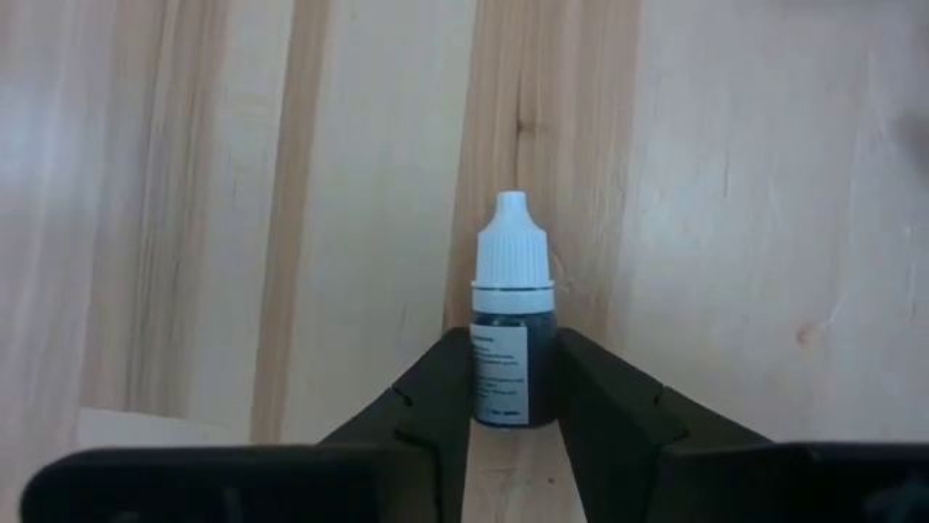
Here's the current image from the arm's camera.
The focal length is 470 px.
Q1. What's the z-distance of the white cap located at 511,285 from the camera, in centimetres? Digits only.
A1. 9.6

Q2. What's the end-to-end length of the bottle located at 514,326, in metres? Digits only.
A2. 0.049

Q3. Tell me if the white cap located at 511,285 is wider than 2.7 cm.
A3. no

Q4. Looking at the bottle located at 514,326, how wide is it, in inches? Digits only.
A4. 0.7

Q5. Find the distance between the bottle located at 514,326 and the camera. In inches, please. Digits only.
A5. 3.7

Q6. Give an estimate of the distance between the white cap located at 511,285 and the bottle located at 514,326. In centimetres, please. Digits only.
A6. 0.8

